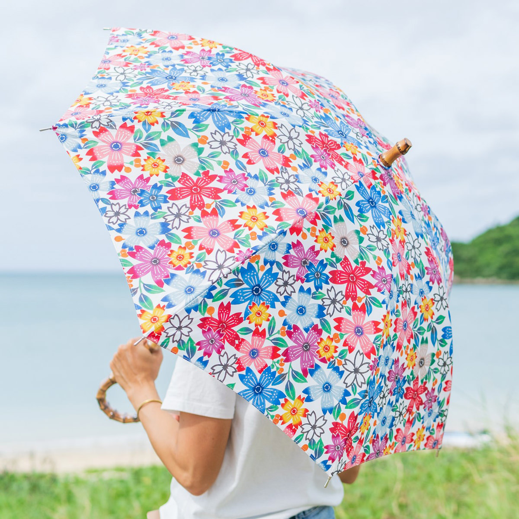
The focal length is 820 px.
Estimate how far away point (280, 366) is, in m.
1.243
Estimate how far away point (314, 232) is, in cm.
128.7
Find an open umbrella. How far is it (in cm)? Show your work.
Location: (270, 239)
Edges: (111, 31), (438, 448)
Size in pixels = sqrt((438 - 111)**2 + (448 - 31)**2) = 530 px
Real size ~ 84.0 cm
Distance from the camera = focal length * real size / size in pixels = 820 * 84.0 / 530 = 130.0 cm
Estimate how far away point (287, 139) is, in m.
1.343
